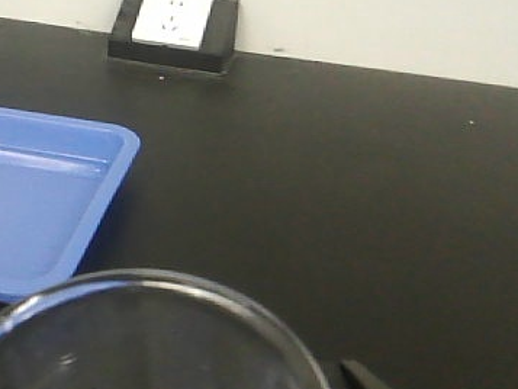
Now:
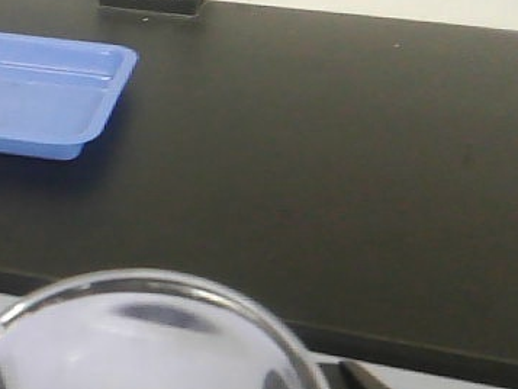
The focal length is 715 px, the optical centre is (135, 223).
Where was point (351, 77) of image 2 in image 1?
[416, 172]
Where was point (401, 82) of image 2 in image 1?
[480, 180]
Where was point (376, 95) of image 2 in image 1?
[449, 200]
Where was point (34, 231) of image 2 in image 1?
out of view
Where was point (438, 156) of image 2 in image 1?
out of view
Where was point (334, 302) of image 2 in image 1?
out of view
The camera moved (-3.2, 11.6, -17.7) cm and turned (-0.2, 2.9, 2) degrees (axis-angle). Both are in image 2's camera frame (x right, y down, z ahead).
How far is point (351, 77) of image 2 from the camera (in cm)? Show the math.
Same point in image 1: (416, 172)
Lens distortion: small
Without the rotation = (416, 172) rotated by (0.2, -2.9, -2) degrees = (373, 161)
Disparity in y = 161 - 77 = 84 px
Pixels from centre = 161 - 223 = -62 px
Depth = (focal length * move down - pixels from centre * move ahead) / disparity = (715 * 11.6 - (-62) * (-17.7)) / 84 = (8294 - 1097.4) / 84 = 7196.6 / 84 = 85.7 cm
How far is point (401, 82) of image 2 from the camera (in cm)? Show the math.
Same point in image 1: (480, 180)
Lens distortion: small
Without the rotation = (480, 180) rotated by (0.2, -2.9, -2) degrees = (435, 167)
Disparity in y = 167 - 82 = 85 px
Pixels from centre = 167 - 223 = -56 px
Depth = (focal length * move down - pixels from centre * move ahead) / disparity = (715 * 11.6 - (-56) * (-17.7)) / 85 = (8294 - 991.2) / 85 = 7302.8 / 85 = 85.9 cm
